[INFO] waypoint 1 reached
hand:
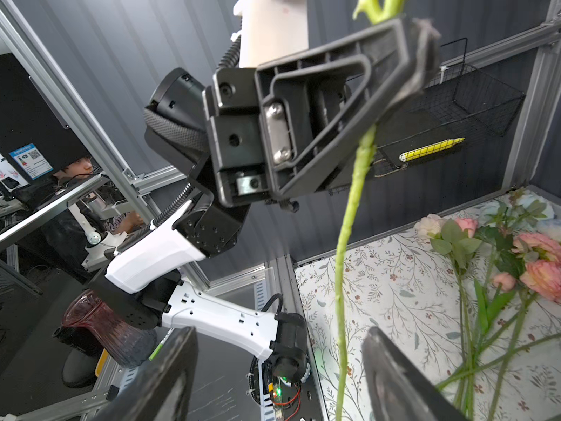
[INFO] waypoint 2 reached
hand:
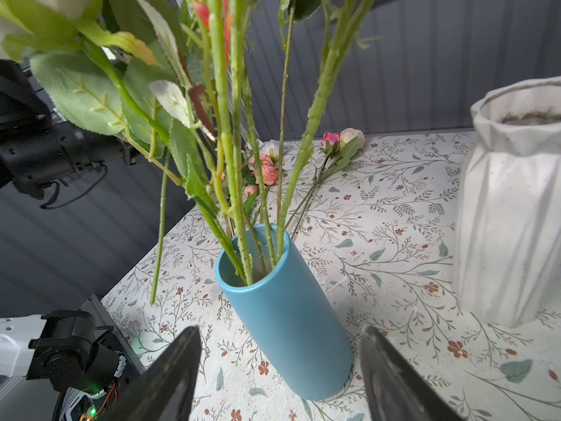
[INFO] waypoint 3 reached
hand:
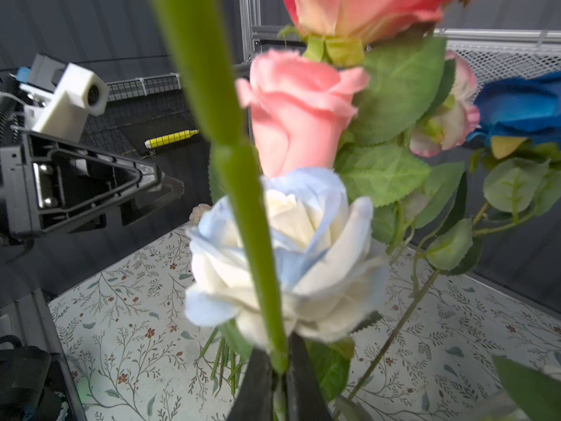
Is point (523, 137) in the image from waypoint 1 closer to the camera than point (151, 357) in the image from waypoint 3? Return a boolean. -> false
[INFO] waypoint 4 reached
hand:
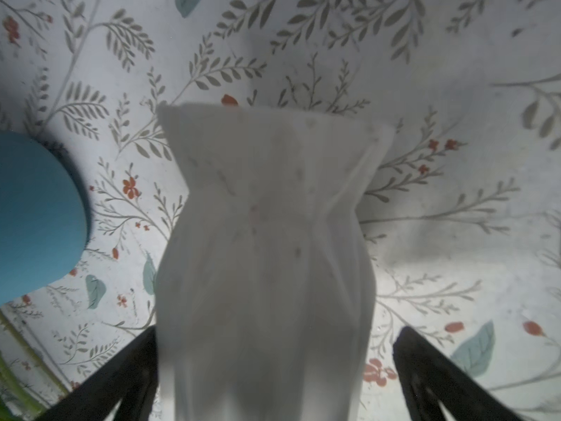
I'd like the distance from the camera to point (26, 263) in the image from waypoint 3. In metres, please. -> 0.541 meters
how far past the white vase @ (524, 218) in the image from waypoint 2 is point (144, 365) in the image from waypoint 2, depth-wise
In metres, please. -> 0.258 meters
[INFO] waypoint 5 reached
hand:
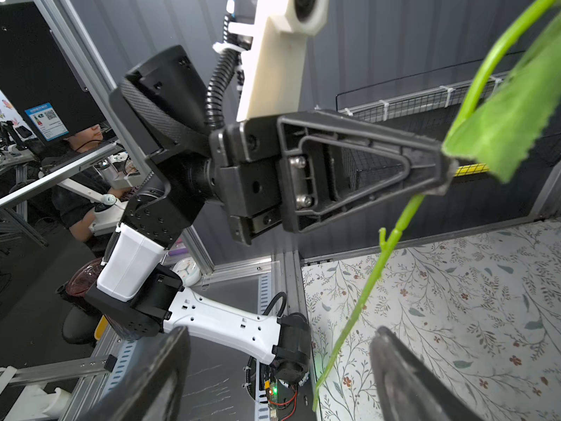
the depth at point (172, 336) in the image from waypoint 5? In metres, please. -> 0.085 meters
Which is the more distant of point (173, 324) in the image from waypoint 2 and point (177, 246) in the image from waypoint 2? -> point (177, 246) in the image from waypoint 2
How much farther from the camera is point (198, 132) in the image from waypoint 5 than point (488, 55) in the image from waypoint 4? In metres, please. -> 0.093 meters
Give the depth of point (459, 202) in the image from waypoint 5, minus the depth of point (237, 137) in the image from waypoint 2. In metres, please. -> 0.550 meters
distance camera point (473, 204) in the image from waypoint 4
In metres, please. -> 0.102 meters
